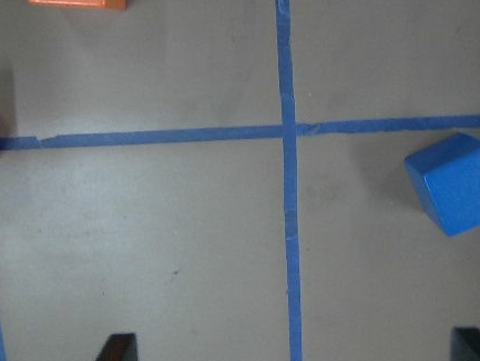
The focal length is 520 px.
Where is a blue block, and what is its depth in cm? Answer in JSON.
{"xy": [456, 174], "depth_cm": 33.5}
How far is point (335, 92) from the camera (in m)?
0.377
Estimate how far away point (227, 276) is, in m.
0.409
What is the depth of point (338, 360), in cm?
42.5
